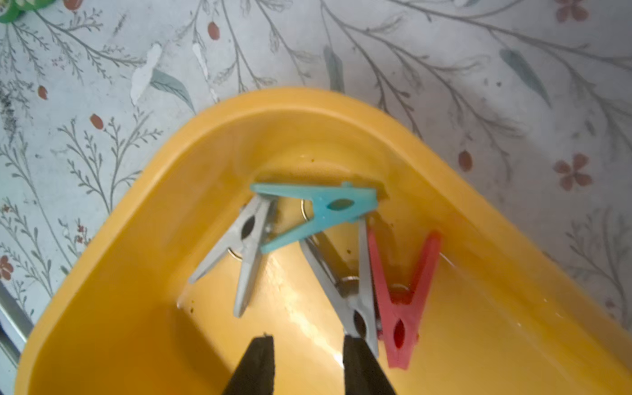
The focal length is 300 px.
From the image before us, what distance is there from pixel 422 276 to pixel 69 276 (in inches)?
4.89

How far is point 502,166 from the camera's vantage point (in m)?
0.132

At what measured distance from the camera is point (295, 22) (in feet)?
0.451

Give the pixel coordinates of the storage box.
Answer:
[300, 105]

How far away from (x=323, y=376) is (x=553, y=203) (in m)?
0.127

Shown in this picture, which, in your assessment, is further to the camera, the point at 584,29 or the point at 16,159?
the point at 16,159

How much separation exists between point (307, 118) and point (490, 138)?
0.308 ft

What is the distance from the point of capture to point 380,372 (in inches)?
3.15

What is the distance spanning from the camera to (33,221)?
0.169 m

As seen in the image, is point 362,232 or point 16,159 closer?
point 362,232

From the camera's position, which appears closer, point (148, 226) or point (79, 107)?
point (148, 226)

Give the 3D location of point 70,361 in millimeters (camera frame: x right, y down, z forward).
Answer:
(-88, 55, 108)

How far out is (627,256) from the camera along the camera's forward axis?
13.0 centimetres

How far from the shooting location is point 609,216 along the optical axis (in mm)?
129

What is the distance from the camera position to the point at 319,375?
15.2 cm

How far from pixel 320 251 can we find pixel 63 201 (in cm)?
14.6

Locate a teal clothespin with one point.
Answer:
[323, 207]

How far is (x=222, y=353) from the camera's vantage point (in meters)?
0.158

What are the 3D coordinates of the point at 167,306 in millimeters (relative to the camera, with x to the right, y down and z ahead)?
(-76, 51, 154)
